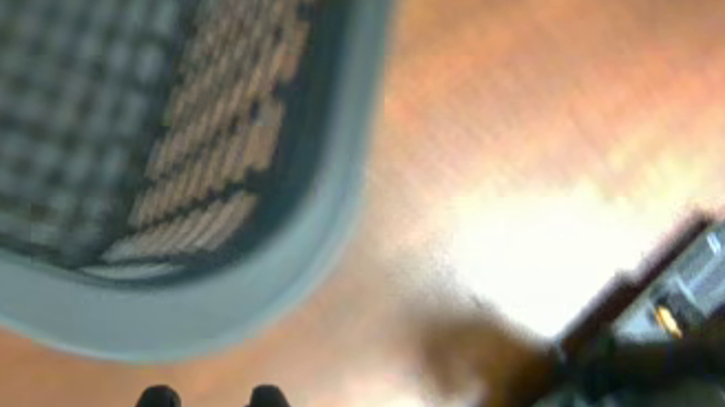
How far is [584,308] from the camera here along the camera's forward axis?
1.985 feet

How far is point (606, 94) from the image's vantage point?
0.669 meters

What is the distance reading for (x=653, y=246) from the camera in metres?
0.652

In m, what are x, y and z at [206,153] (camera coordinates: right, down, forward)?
(-0.072, -0.023, 0.325)

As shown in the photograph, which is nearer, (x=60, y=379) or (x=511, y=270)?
(x=60, y=379)

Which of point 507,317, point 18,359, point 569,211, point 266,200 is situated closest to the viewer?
point 266,200

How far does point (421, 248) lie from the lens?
21.68 inches

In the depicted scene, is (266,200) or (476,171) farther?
(476,171)

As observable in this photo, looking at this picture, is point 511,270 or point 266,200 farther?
point 511,270

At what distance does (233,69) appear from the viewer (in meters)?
0.343

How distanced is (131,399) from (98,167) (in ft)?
0.480

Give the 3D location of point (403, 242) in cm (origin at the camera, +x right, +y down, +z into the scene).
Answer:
(2.8, 2.8, 54.5)

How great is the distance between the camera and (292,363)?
487 mm

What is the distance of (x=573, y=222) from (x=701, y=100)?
8.15 inches

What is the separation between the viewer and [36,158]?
0.416 m

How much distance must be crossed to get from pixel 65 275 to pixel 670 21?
0.689 metres

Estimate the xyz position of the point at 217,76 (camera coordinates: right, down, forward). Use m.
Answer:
(-0.076, -0.067, 0.368)

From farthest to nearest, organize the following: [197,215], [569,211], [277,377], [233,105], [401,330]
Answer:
1. [569,211]
2. [401,330]
3. [277,377]
4. [233,105]
5. [197,215]

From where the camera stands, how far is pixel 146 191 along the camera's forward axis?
42.4 centimetres

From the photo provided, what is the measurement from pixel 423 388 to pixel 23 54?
355 millimetres

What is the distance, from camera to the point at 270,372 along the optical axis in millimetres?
478

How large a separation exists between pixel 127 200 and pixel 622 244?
1.356 ft

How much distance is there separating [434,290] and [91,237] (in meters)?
0.253
